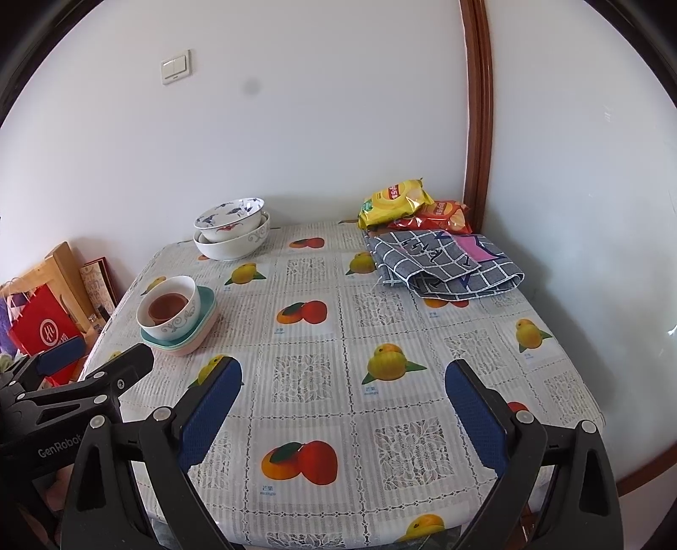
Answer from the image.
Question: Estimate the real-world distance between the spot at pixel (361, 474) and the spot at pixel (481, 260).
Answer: 16.9 inches.

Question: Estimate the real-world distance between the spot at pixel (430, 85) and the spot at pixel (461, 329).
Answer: 25.0 inches.

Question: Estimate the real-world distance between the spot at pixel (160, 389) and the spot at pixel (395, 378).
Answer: 13.6 inches.

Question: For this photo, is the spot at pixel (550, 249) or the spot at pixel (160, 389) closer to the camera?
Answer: The spot at pixel (160, 389).

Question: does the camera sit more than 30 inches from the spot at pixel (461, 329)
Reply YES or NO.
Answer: NO.

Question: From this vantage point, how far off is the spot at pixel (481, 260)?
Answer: 18.2 inches.

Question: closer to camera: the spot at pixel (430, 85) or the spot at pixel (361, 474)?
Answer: The spot at pixel (361, 474).

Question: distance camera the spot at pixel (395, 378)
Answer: 12.6 inches.

